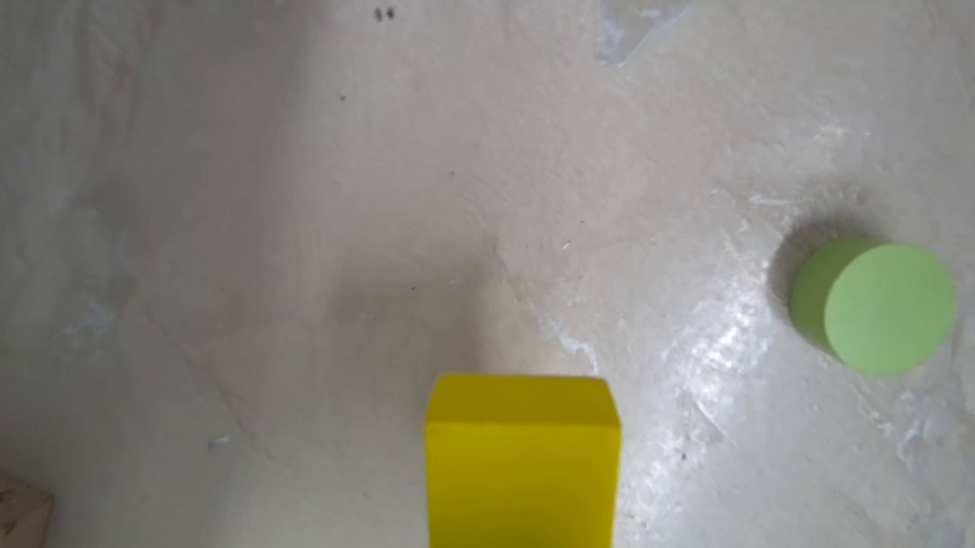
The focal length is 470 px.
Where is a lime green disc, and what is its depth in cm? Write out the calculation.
Position in the image: (871, 299)
Opposite edges: (864, 371), (879, 242)
Span in the image = √((879 - 864)² + (371 - 242)²) = 130 px
True span ≈ 2.9 cm
Depth = focal length × true span / span in the image = 470 × 2.9 / 130 = 10.5 cm
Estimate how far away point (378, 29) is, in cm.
11.9
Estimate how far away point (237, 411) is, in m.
0.14
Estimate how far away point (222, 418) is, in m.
0.14
